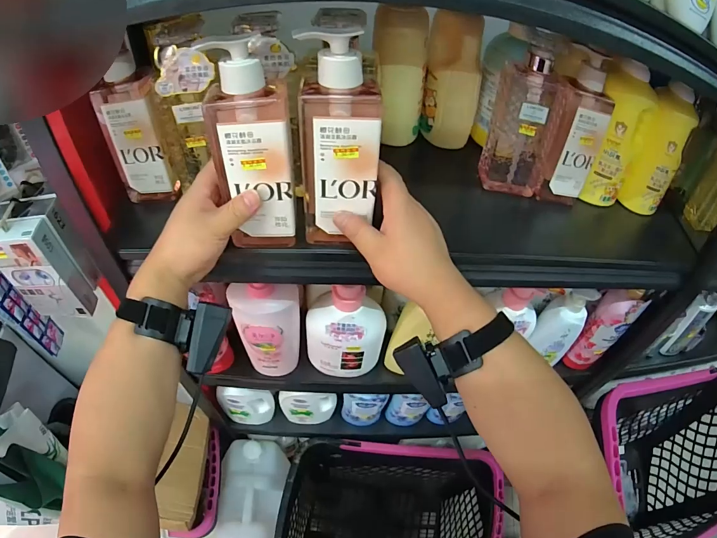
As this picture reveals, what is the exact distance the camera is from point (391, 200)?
0.364m

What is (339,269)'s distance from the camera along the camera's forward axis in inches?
17.16

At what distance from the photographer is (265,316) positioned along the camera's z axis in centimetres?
54.0

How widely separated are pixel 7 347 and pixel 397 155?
992mm

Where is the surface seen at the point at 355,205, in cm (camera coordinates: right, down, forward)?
(-0.2, -6.0, 36.9)

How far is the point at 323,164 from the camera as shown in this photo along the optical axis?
333mm

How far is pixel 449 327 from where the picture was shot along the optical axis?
33.7cm

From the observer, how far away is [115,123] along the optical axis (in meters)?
0.347

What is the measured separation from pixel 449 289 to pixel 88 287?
1.565 feet

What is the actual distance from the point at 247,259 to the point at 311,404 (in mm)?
528

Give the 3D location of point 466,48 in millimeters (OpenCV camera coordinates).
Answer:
(146, -272, 421)

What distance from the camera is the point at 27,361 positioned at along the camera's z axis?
728mm

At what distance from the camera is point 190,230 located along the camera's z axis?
32.7 cm

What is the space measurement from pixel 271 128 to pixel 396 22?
0.240 meters

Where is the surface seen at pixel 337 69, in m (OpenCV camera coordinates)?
(-0.011, -0.157, 0.280)

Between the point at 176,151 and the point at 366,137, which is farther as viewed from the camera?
the point at 176,151

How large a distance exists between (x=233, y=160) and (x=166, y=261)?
0.110m

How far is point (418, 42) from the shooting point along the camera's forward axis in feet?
1.390

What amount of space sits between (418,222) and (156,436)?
0.313 meters
